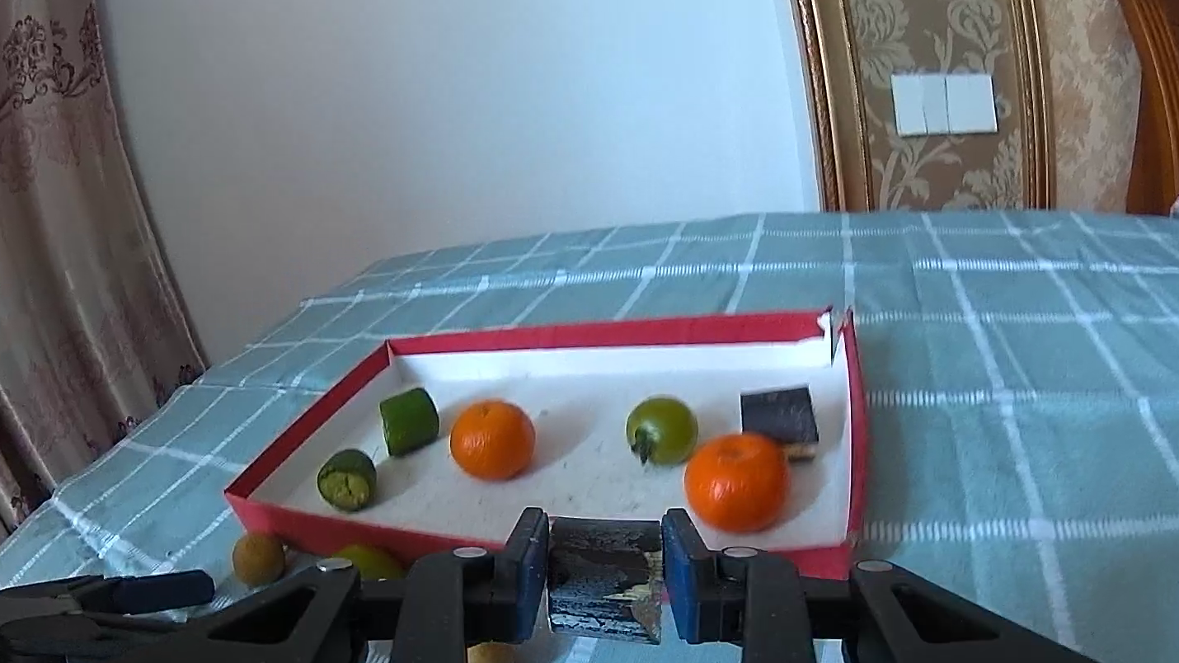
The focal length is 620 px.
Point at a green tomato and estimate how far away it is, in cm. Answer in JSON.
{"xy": [661, 424], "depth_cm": 28.5}
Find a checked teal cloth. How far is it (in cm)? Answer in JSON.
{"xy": [1069, 375], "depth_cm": 28.3}
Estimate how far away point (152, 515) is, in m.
0.343
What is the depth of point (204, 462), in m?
0.399
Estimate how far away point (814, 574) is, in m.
0.191
